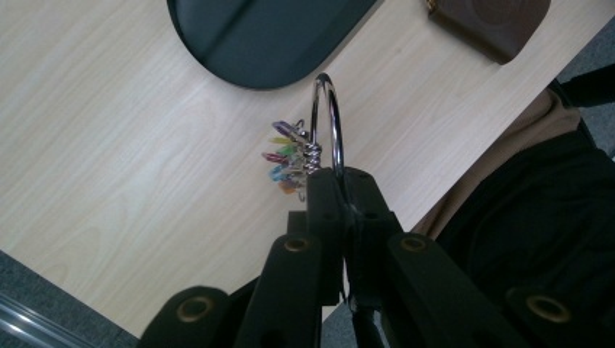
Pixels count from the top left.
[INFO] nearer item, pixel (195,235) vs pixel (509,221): pixel (195,235)
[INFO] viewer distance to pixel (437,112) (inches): 13
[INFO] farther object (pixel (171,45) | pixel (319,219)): pixel (171,45)
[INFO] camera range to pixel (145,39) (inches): 11
